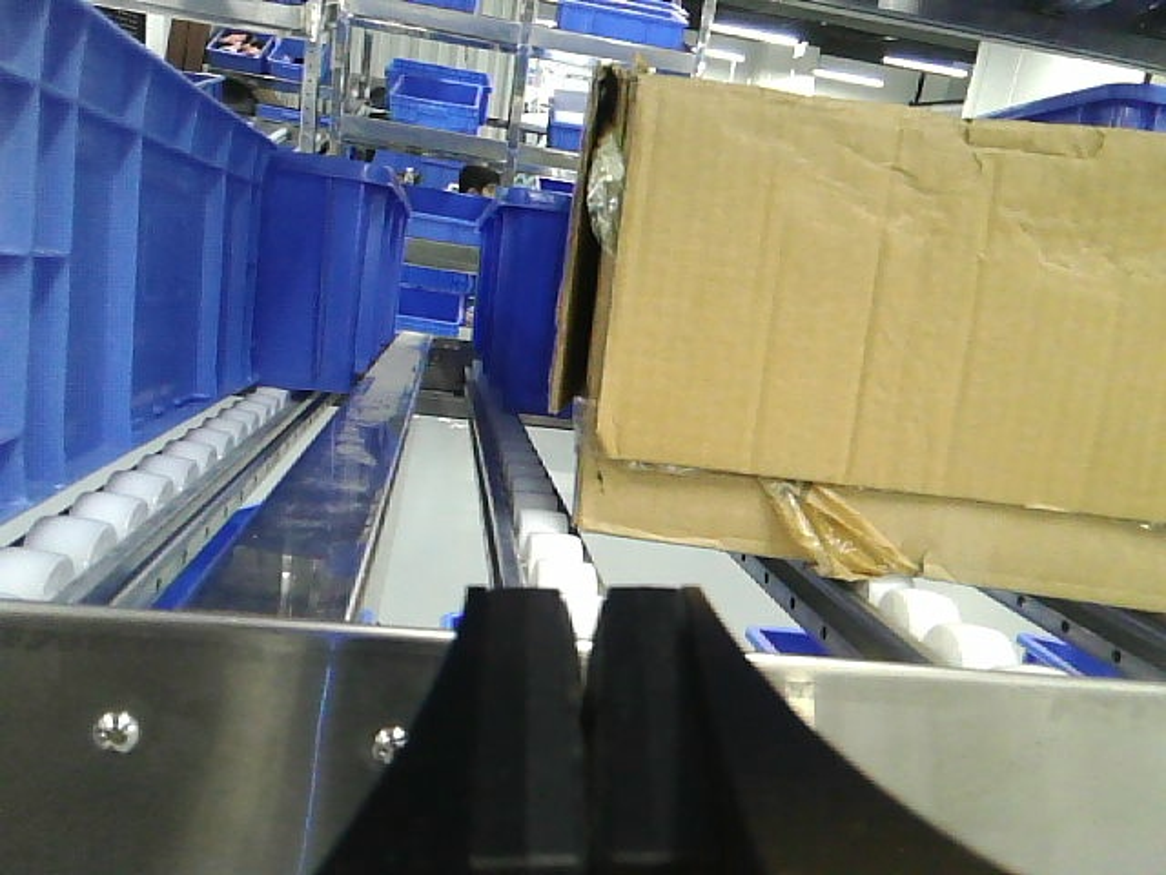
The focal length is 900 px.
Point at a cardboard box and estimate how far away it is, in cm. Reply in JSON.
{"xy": [857, 310], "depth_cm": 36.9}
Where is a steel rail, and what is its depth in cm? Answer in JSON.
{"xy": [221, 748], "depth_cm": 19.1}
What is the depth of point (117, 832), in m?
0.19
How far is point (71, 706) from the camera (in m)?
0.19
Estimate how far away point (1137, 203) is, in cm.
36.1
